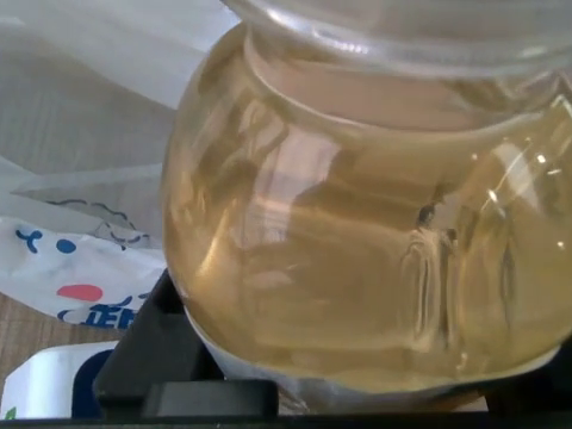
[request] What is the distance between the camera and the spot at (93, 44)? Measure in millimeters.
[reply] Approximately 265 mm.
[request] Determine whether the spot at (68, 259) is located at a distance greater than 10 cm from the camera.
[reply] Yes.
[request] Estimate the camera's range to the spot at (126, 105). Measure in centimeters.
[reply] Approximately 29.0 cm.
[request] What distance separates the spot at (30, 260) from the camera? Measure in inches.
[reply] Approximately 6.0 in.
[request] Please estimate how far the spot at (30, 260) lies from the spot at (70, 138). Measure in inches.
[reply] Approximately 5.2 in.
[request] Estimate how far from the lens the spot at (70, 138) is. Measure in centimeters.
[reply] Approximately 25.8 cm.
